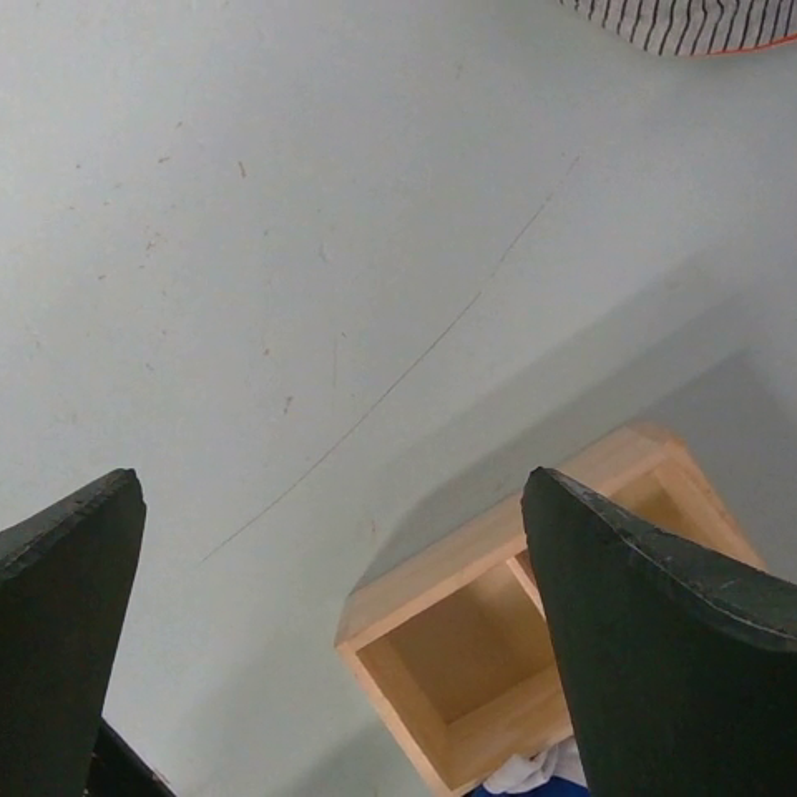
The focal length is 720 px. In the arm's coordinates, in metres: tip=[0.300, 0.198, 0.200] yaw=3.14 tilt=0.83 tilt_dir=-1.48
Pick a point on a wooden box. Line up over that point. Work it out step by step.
Wooden box: at (444, 631)
Where the gripper would land: (373, 416)
Error right in the image ≈ 0.034 m
Error up in the image ≈ -0.102 m
Image right, in the arm's axes = (cos(yaw), sin(yaw)) = (cos(3.14), sin(3.14)) = (-1.000, 0.002)
Image up, in the arm's axes = (-sin(yaw), cos(yaw)) = (-0.002, -1.000)
Move = error right * image right + error up * image up = 0.034 * (-1.000, 0.002) + (-0.102) * (-0.002, -1.000) = (-0.034, 0.102) m
Goal = tip + move = (0.300, 0.198) + (-0.034, 0.102) = (0.266, 0.300) m
Distance to move = sqrt((-0.034)^2 + 0.102^2) = 0.108 m
Lined up before the move (within 0.02 m)? 0.108 >= 0.02, so no
